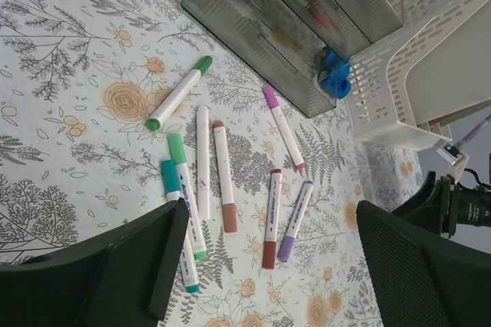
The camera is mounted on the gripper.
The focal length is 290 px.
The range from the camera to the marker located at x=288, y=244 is 355 mm.
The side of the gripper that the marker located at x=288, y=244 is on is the right.
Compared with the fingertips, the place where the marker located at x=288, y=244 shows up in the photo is lower.
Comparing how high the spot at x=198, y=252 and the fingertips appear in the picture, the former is lower.
